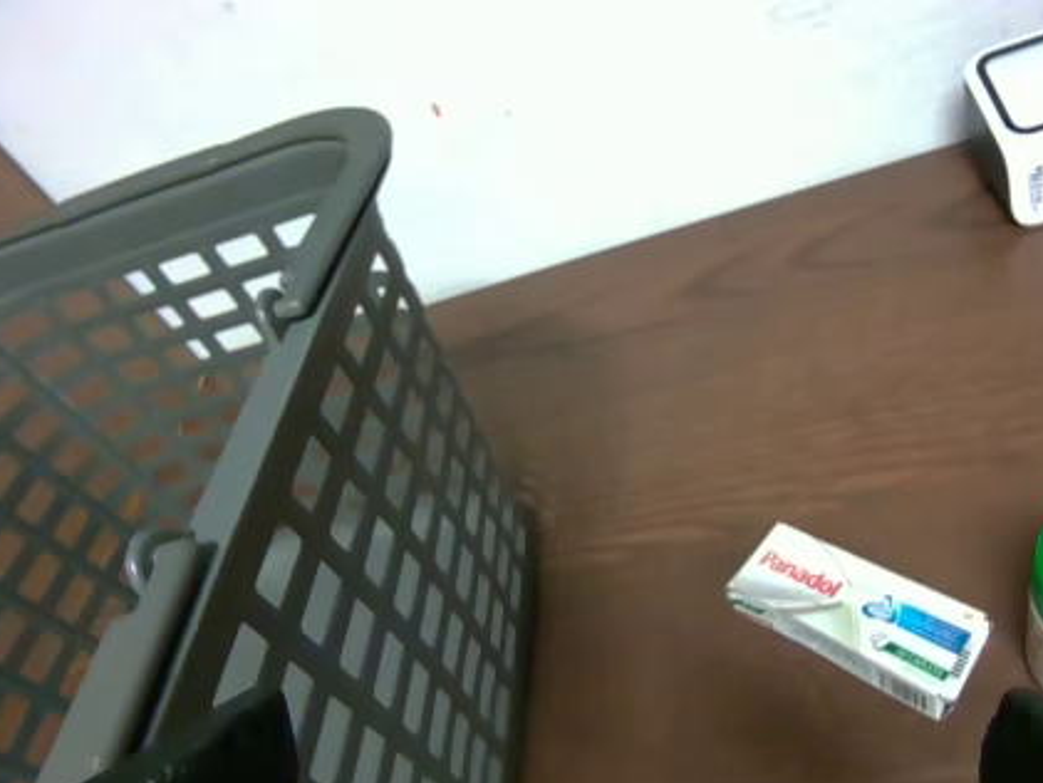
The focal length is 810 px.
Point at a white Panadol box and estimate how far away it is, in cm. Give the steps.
Position in the image: (868, 618)
Edges: (749, 561), (970, 671)
Size in pixels = √((970 - 749)² + (671 - 561)²) = 247 px
True size ≈ 12.1 cm
Depth = focal length · true size / size in pixels = 810 · 12.1 / 247 = 39.7 cm
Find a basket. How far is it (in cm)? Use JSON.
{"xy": [75, 419], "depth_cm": 43.6}
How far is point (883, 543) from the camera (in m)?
0.45
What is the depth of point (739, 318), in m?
0.61
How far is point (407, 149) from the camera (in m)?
0.66
